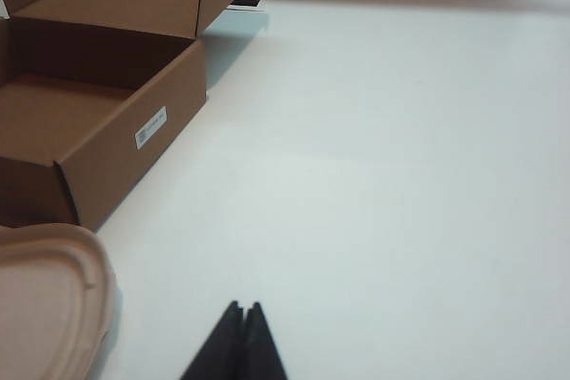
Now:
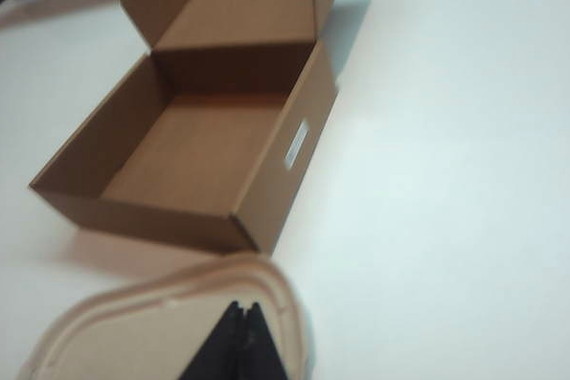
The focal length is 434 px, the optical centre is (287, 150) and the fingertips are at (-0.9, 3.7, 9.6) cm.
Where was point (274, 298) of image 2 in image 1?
[84, 274]
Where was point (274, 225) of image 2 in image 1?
[106, 203]
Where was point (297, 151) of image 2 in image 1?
[151, 134]
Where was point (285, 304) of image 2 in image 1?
[95, 280]
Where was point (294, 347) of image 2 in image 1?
[94, 324]
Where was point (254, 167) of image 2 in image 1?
[98, 125]
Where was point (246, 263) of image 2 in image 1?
[61, 236]
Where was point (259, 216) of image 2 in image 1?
[90, 186]
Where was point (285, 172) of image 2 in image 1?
[133, 149]
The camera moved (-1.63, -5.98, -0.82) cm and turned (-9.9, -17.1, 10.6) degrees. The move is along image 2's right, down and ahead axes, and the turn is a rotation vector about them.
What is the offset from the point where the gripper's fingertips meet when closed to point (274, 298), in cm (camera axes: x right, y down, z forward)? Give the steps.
Same point in image 1: (84, 274)
Lens distortion: small
With the camera's turn undone = (84, 274) rotated by (9.9, 17.1, -10.6) degrees = (246, 209)
Parallax in y = 209 − 298 = -89 px
Pixels from centre = 209 − 150 = 59 px
Depth = (focal length × move down − pixels from centre × move ahead) / parallax = (434 × (-5.98) − 59 × (-0.82)) / (-89) = (-2595.32 − (-48.38)) / (-89) = -2546.94 / (-89) = 28.6 cm
Right of the camera = (x − centre x) × depth / focal length = (274 − 287) × 28.6 / 434 = -0.9 cm
Down from the camera = (y − centre y) × depth / focal length = (298 − 150) × 28.6 / 434 = 9.8 cm
Offset = (right, down, depth) − fingertips = (-0.9, 9.8, 28.6) − (-0.9, 3.7, 9.6) = (0.0, 6.1, 19.0) cm
Would closing now pinch that exact spot? no
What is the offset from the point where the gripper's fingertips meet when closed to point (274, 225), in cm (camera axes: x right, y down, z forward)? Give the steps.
Same point in image 1: (106, 203)
Lens distortion: small
With the camera's turn undone = (106, 203) rotated by (9.9, 17.1, -10.6) degrees = (250, 145)
Parallax in y = 145 − 225 = -80 px
Pixels from centre = 145 − 150 = -5 px
Depth = (focal length × move down − pixels from centre × move ahead) / parallax = (434 × (-5.98) − (-5) × (-0.82)) / (-80) = (-2595.32 − 4.1) / (-80) = -2599.42 / (-80) = 32.5 cm
Right of the camera = (x − centre x) × depth / focal length = (274 − 287) × 32.5 / 434 = -1.0 cm
Down from the camera = (y − centre y) × depth / focal length = (225 − 150) × 32.5 / 434 = 5.6 cm
Offset = (right, down, depth) − fingertips = (-1.0, 5.6, 32.5) − (-0.9, 3.7, 9.6) = (-0.1, 1.9, 22.9) cm
Would closing now pinch that exact spot? no
